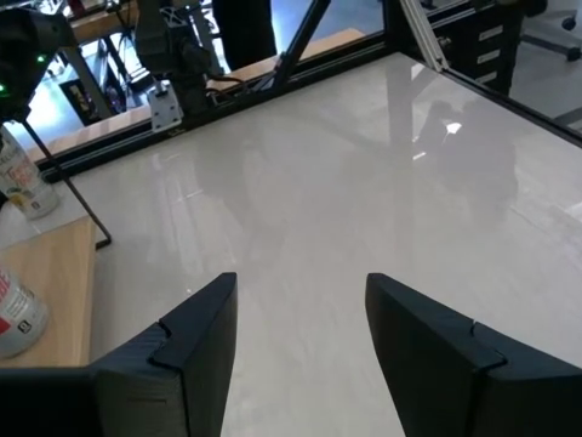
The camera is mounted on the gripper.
Judging by eye, the spot at pixel (571, 90) is 74.7 in from the camera.
The camera is separated from the spot at pixel (36, 223) by 21.7 in.
In this image, the depth of the spot at pixel (198, 406) is roughly 2.6 in.
The distance from the camera to the spot at pixel (112, 256) exceeds that to the spot at pixel (512, 293) by 5.5 in.
The depth of the spot at pixel (245, 251) is 17.0 in.
